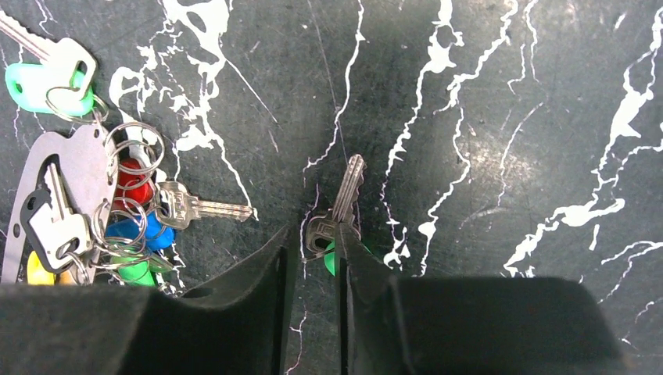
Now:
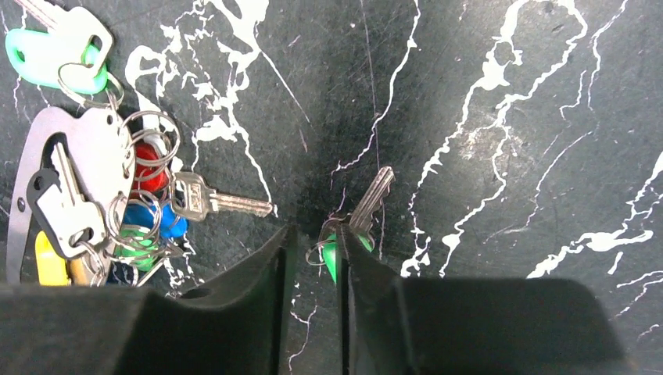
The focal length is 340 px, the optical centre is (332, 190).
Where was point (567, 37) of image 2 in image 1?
[500, 15]
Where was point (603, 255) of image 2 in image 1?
[580, 230]
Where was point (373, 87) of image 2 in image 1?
[330, 82]
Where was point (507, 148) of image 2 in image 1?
[464, 127]
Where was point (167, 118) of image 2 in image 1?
[149, 129]
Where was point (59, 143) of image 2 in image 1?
[52, 163]
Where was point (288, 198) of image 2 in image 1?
[266, 200]
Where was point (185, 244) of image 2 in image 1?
[175, 257]
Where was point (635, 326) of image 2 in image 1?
[630, 306]
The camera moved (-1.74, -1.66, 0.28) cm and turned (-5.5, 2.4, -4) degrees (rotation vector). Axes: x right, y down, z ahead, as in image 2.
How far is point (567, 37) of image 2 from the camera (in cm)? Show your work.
Match in image 1: (500, 15)
Lens distortion: small
Corrected for the turn = (500, 15) rotated by (5.5, -2.4, 4) degrees = (504, -12)
Parallax in x = 504 - 567 = -63 px
Pixels from centre = 504 - 332 = 172 px
Depth = (focal length * move right - pixels from centre * move ahead) / parallax = (340 * (-1.74) - 172 * 0.28) / (-63) = (-591.6 - 48.16) / (-63) = -639.76 / (-63) = 10.2 cm
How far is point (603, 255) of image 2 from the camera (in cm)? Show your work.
Match in image 1: (580, 230)
Lens distortion: small
Corrected for the turn = (580, 230) rotated by (5.5, -2.4, 4) degrees = (555, 213)
Parallax in x = 555 - 603 = -48 px
Pixels from centre = 555 - 332 = 223 px
Depth = (focal length * move right - pixels from centre * move ahead) / parallax = (340 * (-1.74) - 223 * 0.28) / (-48) = (-591.6 - 62.44) / (-48) = -654.04 / (-48) = 13.6 cm
